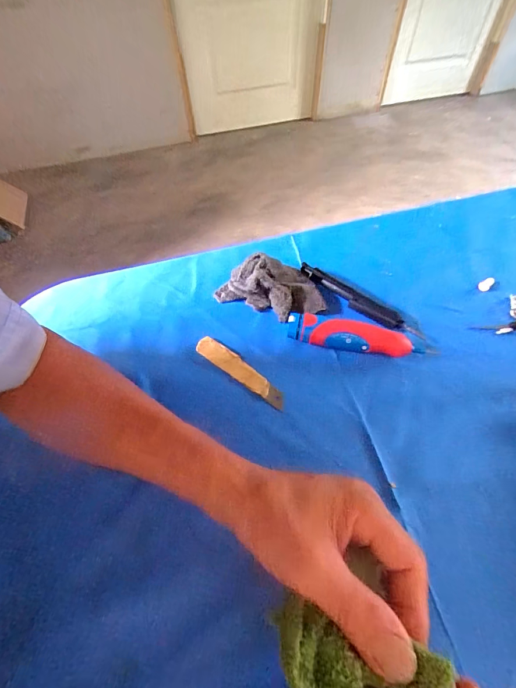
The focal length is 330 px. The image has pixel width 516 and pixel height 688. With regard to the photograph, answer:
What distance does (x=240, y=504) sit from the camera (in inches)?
8.37

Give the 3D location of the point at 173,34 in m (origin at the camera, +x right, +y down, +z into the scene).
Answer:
(-0.452, -1.651, 1.769)

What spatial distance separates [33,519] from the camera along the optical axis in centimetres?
29.2

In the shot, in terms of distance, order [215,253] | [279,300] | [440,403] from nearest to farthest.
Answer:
[440,403] < [279,300] < [215,253]

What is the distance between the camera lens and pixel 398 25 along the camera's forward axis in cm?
161.9

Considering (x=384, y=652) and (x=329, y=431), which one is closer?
(x=384, y=652)

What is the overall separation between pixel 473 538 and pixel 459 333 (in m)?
0.21

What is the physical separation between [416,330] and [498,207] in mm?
285

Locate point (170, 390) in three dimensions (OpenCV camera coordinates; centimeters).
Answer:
(-9.1, 4.9, 34.6)

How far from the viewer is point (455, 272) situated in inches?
16.85

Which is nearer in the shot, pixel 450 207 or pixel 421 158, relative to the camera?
pixel 450 207

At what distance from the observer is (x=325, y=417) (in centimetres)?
32.1

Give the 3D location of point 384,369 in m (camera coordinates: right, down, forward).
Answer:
(0.131, 0.027, 0.344)

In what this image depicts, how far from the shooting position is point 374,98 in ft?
6.66

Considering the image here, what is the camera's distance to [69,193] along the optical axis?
1684 millimetres

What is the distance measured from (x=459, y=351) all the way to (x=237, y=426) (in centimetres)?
24.8

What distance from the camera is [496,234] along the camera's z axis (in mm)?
461

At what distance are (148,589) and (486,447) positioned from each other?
315mm

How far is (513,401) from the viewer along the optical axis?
1.063 ft

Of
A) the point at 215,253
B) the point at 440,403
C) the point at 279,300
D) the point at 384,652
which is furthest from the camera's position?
the point at 215,253

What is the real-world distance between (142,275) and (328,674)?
1.428 feet

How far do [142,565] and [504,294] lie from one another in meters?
0.48

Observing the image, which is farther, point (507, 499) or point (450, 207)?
point (450, 207)
